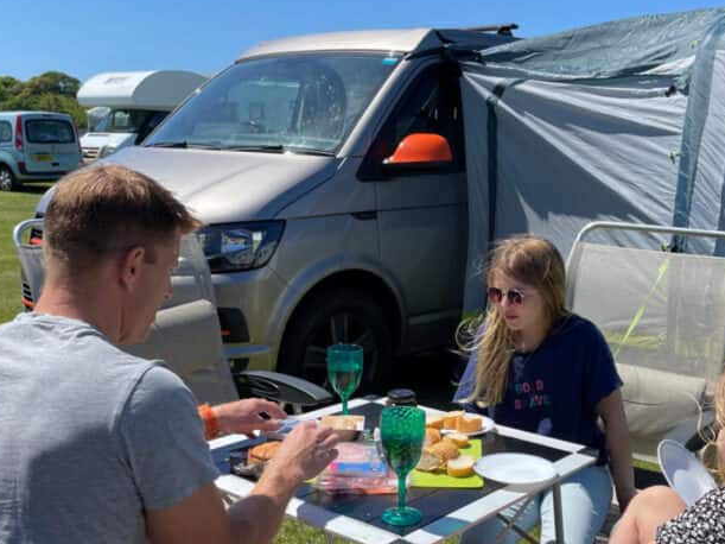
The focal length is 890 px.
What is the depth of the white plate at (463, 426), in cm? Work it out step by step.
Opposite edges: (440, 420), (491, 428)
Real span ≈ 14.8 cm
Apparent span = √((491 − 440)² + (428 − 420)²) = 52 px
Depth = focal length × real span ÷ apparent span = 890 × 14.8 ÷ 52 = 253.3 cm
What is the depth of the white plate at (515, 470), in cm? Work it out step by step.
Opposite edges: (474, 467), (556, 473)
Real span ≈ 20.6 cm
Apparent span = √((556 − 474)² + (473 − 467)²) = 82 px
Depth = focal length × real span ÷ apparent span = 890 × 20.6 ÷ 82 = 223.6 cm
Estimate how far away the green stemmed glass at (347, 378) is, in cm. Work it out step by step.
Opposite edges: (351, 343), (344, 414)
Real span ≈ 19.3 cm
Apparent span = √((351 − 344)² + (414 − 343)²) = 71 px
Depth = focal length × real span ÷ apparent span = 890 × 19.3 ÷ 71 = 241.9 cm
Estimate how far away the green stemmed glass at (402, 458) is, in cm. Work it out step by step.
Opposite edges: (402, 404), (402, 528)
Real span ≈ 26.0 cm
Apparent span = 528 − 404 = 124 px
Depth = focal length × real span ÷ apparent span = 890 × 26.0 ÷ 124 = 186.6 cm
